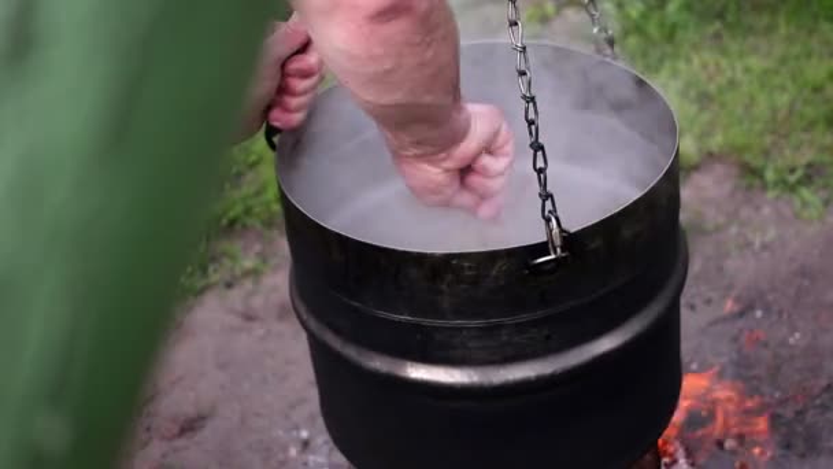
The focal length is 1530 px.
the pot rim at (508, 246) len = 1.1ft
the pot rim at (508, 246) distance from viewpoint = 4.6ft
